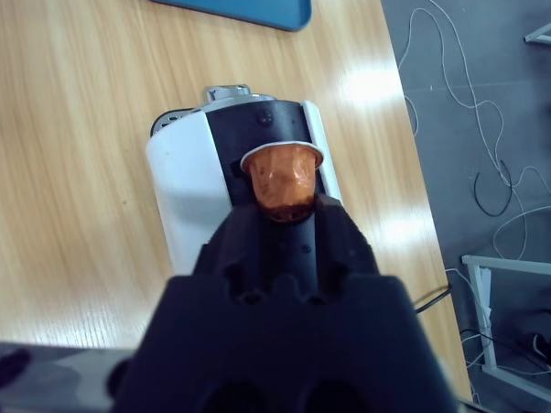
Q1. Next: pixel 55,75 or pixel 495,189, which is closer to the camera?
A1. Pixel 55,75.

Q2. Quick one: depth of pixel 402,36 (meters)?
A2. 1.53 metres.

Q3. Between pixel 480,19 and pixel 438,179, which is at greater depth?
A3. Pixel 480,19.

